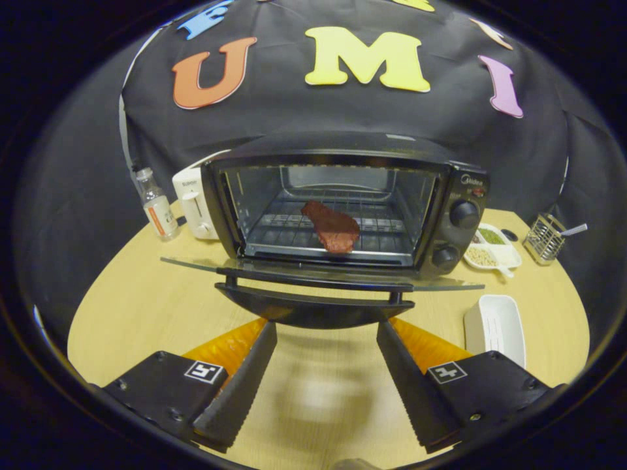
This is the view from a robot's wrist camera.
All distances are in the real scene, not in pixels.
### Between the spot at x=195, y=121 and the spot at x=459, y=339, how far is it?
34 in

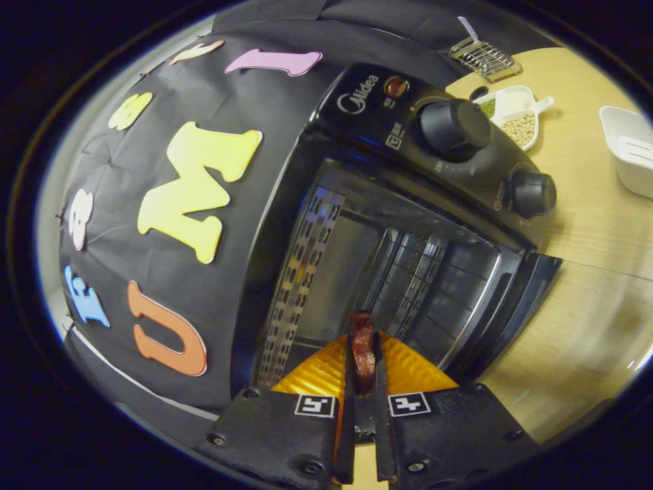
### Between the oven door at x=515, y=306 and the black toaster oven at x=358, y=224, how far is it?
9 in

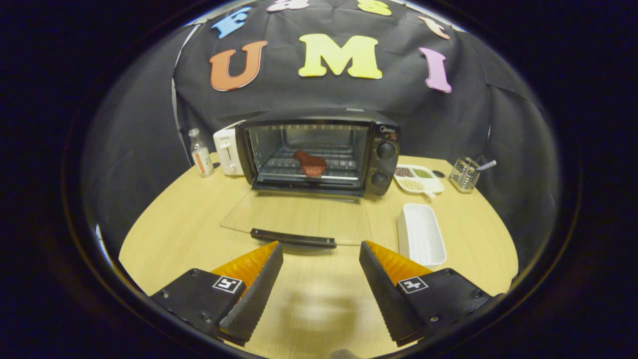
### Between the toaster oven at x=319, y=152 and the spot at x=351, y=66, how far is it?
19 in

